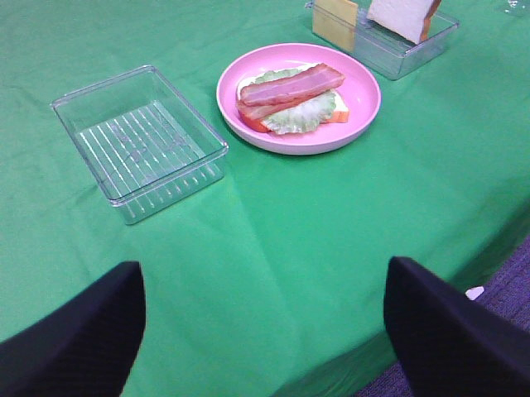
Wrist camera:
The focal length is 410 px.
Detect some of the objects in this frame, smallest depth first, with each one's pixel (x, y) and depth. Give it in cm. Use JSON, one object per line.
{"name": "bacon strip", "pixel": [259, 112], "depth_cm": 49.8}
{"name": "green lettuce leaf", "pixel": [305, 117], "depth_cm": 50.4}
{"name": "bread slice", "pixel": [340, 114], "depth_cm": 51.7}
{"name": "bacon strip", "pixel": [314, 81], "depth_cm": 53.1}
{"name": "pink plate", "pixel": [360, 90], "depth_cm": 55.1}

